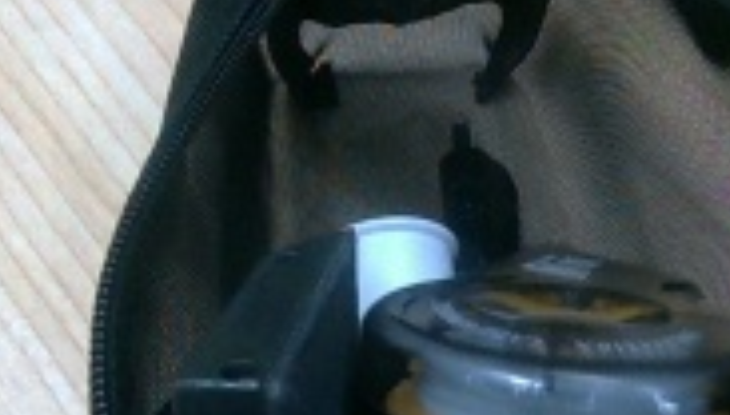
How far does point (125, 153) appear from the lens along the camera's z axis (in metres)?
0.199

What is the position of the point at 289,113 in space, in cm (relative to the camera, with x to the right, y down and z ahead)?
(-1.6, -2.1, 20.0)

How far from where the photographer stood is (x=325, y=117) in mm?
201

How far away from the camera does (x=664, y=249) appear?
0.177m

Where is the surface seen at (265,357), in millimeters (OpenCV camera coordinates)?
(-8, 13, 74)

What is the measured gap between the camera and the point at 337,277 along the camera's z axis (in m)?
0.093

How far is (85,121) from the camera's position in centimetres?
20.4

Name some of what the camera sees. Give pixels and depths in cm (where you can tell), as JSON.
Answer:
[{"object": "round black-rimmed disc", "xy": [564, 385], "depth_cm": 8.3}, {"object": "black zip pouch", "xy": [676, 65]}, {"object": "white tube", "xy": [408, 261]}]

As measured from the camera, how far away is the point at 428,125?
20.0 cm

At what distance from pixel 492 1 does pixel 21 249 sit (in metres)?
0.111

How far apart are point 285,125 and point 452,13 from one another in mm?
45

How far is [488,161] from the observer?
195 mm

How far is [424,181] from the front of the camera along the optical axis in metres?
0.191

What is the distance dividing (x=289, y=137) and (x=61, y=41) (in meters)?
0.062
